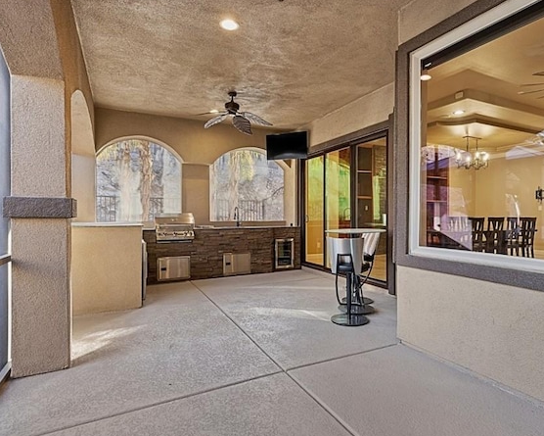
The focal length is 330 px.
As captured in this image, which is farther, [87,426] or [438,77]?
[438,77]

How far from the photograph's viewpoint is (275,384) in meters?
2.26

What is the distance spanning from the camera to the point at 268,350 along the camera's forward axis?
9.30 ft

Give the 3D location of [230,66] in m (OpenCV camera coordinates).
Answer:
(-0.52, -1.92, 4.17)

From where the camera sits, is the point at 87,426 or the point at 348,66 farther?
the point at 348,66

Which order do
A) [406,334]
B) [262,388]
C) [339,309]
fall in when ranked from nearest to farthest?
1. [262,388]
2. [406,334]
3. [339,309]

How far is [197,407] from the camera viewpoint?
2.02 m

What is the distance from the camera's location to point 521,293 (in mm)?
2065

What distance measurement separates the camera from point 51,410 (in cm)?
203

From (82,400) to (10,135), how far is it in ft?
6.28

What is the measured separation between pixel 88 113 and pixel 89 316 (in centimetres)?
258

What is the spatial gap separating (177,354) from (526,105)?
585 cm

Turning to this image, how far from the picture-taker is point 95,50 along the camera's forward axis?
3761mm

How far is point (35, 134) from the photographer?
8.07 feet

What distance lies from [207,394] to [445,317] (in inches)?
72.9

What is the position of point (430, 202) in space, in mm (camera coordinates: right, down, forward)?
(1549, -153, 3166)

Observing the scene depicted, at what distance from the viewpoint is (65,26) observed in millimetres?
2626

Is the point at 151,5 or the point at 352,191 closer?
the point at 151,5

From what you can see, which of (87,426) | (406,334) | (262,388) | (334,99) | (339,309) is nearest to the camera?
(87,426)

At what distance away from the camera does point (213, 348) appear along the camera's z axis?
2.90 m

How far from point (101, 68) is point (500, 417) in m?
5.19

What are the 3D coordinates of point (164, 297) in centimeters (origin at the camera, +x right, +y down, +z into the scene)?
(-153, 113, 477)

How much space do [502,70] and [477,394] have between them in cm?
346
